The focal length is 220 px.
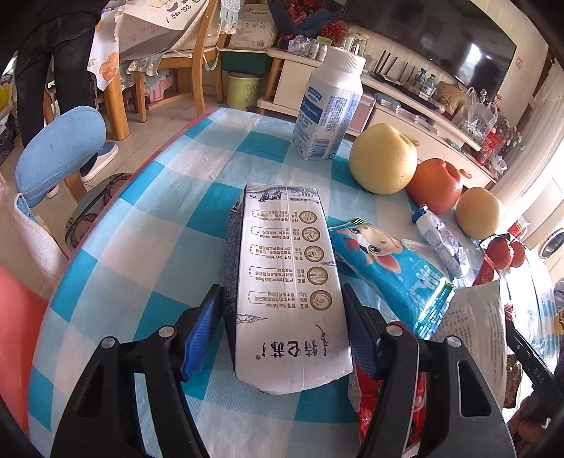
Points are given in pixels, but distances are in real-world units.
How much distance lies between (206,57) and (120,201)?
1196 millimetres

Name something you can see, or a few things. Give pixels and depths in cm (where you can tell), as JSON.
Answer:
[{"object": "blue cartoon packet", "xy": [388, 268], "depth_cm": 12.8}, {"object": "white milk bottle", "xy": [330, 109], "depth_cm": 18.8}, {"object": "blue chair", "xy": [60, 151]}, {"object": "apple", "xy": [435, 184], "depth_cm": 20.9}, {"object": "blue checked tablecloth", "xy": [141, 246], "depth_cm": 14.0}, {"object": "white milk carton", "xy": [286, 275], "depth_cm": 11.2}]

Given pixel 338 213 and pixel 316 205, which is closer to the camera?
pixel 316 205

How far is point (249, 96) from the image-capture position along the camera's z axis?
1135 mm

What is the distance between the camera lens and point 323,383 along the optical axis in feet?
0.267

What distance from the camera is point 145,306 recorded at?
0.382 feet

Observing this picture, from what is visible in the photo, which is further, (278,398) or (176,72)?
(176,72)

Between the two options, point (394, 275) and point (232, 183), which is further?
point (232, 183)

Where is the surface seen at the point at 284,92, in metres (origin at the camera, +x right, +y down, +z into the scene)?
(0.008, -0.782, 1.027)

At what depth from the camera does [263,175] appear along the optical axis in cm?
21.1

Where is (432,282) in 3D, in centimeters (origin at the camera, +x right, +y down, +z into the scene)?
(10.5, 3.4, 12.5)

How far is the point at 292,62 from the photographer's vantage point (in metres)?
0.875

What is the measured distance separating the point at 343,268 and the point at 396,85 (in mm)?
1358

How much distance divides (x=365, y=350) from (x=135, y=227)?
17.6 centimetres

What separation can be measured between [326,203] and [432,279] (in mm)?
120

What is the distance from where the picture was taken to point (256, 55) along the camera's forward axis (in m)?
0.906

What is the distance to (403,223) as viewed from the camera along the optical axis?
0.713 ft

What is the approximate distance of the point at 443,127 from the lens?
0.953 meters
